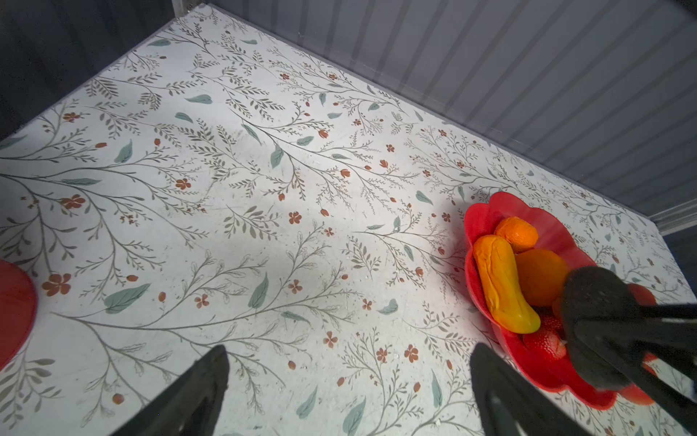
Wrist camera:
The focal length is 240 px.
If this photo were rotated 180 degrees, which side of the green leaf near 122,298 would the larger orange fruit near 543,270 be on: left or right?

Left.

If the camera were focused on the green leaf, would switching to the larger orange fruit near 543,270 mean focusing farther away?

Yes.

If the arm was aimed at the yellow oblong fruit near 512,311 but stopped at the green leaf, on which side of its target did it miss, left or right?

Left.

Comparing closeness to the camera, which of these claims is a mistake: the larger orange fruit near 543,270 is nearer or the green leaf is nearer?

The larger orange fruit is nearer.

